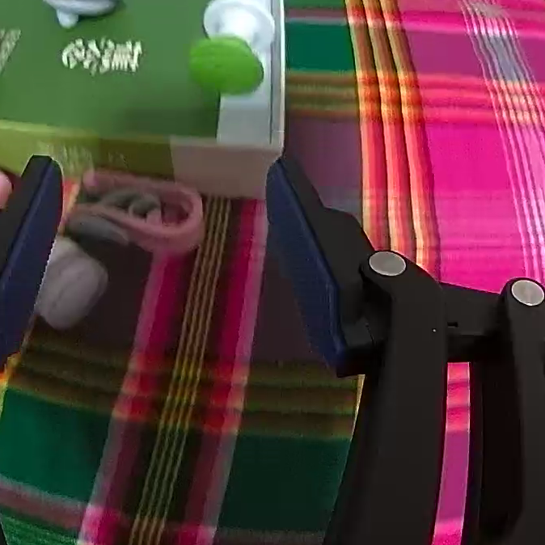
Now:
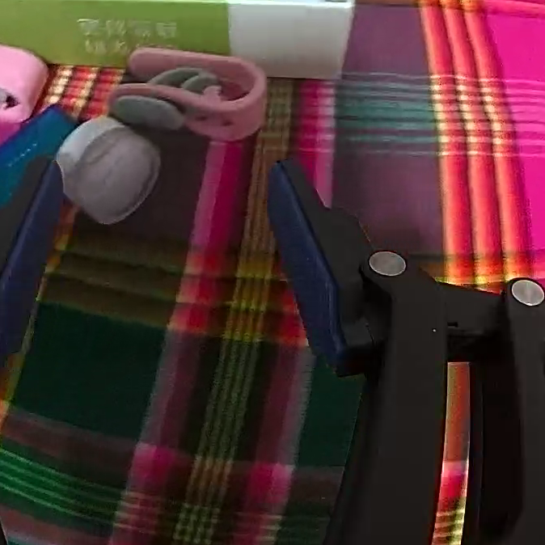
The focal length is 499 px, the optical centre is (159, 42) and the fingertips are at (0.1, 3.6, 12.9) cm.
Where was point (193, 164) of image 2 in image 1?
[137, 279]
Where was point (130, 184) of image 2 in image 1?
[80, 297]
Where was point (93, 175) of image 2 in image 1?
[48, 294]
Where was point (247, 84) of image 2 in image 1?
[187, 208]
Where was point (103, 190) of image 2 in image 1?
[57, 301]
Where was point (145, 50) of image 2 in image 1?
[96, 172]
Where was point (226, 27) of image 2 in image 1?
[168, 158]
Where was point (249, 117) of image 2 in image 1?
[187, 238]
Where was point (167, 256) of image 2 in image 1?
[114, 354]
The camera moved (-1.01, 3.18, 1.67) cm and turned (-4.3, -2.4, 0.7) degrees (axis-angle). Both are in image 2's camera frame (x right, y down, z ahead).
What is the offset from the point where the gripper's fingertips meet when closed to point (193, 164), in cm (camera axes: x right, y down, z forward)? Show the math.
Match in image 1: (137, 279)
Lens distortion: too large to triangulate
Estimated depth ≈ 15.1 cm
Right of the camera = (x - centre x) · depth / focal length = (193 - 159) · 15.1 / 499 = 1.0 cm
Down from the camera = (y - centre y) · depth / focal length = (164 - 42) · 15.1 / 499 = 3.7 cm
Offset = (right, down, depth) - fingertips = (1.0, 3.7, 15.1) - (0.1, 3.6, 12.9) = (0.9, 0.1, 2.2) cm
Between the fingers? no
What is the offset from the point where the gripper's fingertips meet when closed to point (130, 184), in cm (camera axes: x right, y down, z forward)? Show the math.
Match in image 1: (80, 297)
Lens distortion: too large to triangulate
Estimated depth ≈ 13.0 cm
Right of the camera = (x - centre x) · depth / focal length = (130 - 159) · 13.0 / 499 = -0.8 cm
Down from the camera = (y - centre y) · depth / focal length = (184 - 42) · 13.0 / 499 = 3.7 cm
Offset = (right, down, depth) - fingertips = (-0.8, 3.7, 13.0) - (0.1, 3.6, 12.9) = (-0.9, 0.1, 0.1) cm
Between the fingers? yes
